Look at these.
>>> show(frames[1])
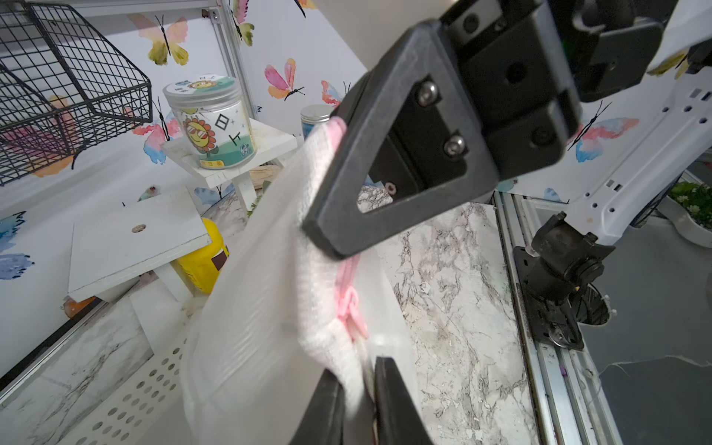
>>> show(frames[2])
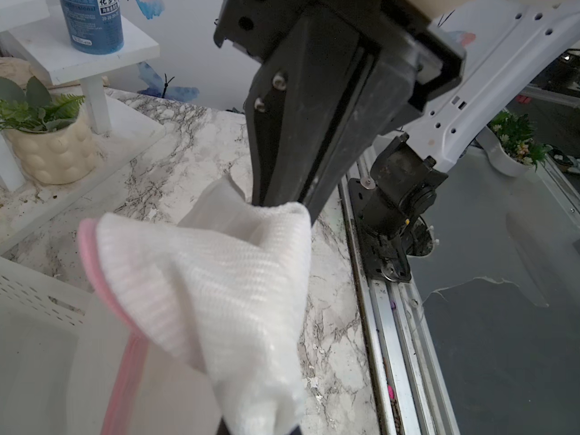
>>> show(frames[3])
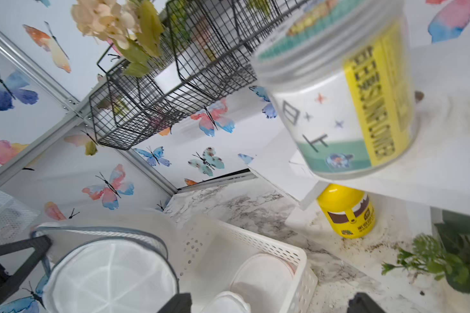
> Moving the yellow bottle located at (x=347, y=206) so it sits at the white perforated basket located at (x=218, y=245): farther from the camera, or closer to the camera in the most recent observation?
Farther.
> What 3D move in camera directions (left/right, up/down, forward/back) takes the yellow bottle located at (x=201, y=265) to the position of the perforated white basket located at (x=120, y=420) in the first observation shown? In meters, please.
0.022 m to the left, 0.151 m down and 0.114 m back.
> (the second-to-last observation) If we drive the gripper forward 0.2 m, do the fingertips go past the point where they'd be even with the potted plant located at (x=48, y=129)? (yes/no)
No.
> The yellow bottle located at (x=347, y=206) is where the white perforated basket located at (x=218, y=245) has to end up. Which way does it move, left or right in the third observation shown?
Right.
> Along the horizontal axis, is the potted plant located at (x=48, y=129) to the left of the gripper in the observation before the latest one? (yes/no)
Yes.
